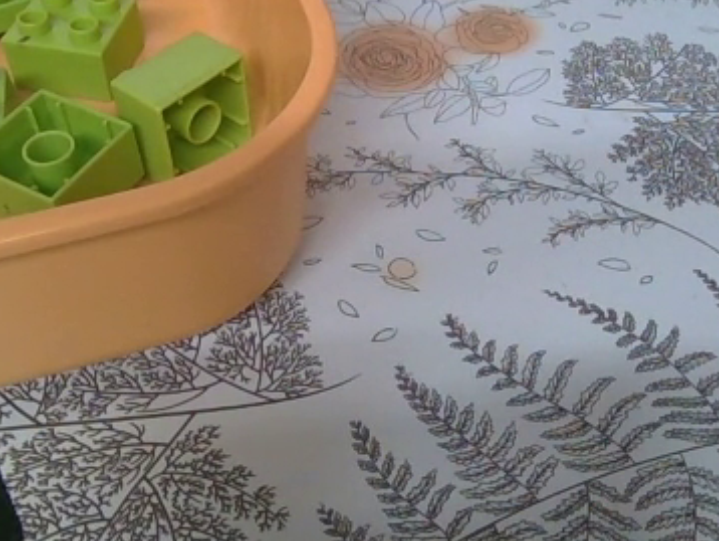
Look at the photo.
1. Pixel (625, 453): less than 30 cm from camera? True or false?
True.
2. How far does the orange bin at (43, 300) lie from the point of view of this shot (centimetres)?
Depth: 15.4 cm.
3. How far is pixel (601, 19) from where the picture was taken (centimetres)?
About 28.7 cm from the camera.
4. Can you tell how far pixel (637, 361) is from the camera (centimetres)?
The camera is 19.7 cm from pixel (637, 361).
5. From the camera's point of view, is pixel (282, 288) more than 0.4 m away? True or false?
False.
